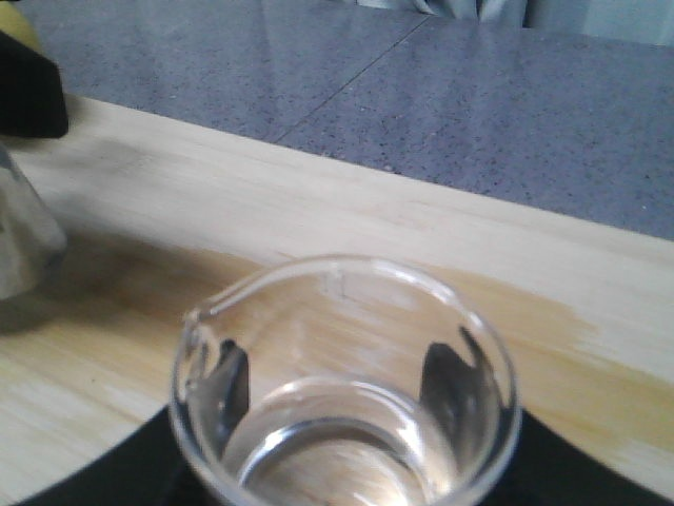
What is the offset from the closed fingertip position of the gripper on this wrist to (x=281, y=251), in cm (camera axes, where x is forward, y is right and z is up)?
(7.3, -2.3, 2.8)

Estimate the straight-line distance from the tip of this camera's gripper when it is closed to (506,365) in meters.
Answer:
0.053

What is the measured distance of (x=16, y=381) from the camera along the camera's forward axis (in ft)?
0.475

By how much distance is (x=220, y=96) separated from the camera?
1.140ft

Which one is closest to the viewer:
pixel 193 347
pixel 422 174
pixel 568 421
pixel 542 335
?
pixel 193 347

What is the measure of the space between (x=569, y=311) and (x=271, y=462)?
0.109 m

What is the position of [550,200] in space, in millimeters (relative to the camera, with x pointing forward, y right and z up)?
(251, 101, 20)

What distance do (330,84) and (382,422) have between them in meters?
0.296

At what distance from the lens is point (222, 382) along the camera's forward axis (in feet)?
0.295

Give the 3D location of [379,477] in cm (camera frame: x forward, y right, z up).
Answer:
(10.8, 0.8, -4.9)

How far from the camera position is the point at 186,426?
0.079 m

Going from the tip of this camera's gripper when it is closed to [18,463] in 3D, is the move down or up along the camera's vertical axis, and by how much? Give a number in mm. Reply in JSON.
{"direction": "down", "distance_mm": 22}

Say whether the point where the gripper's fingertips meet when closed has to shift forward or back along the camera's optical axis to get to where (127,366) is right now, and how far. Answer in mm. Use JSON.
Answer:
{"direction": "forward", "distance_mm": 32}

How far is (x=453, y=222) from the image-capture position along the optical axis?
0.672 ft

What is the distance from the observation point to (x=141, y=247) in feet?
0.631

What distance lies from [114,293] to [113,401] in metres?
0.044

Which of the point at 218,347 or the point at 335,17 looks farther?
the point at 335,17

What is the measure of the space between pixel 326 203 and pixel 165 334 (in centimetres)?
8.6

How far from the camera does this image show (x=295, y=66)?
393mm

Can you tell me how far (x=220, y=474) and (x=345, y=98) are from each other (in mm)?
304

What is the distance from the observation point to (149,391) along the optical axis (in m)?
0.142

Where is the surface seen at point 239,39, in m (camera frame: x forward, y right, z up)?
(0.442, -0.086, 0.172)

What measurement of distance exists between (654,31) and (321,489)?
0.487 meters

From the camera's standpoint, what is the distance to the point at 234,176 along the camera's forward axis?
231 mm

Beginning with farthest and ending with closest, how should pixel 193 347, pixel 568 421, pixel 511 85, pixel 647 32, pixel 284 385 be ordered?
pixel 647 32 → pixel 511 85 → pixel 568 421 → pixel 284 385 → pixel 193 347

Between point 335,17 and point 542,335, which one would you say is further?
point 335,17

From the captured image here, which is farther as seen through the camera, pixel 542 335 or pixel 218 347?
pixel 542 335
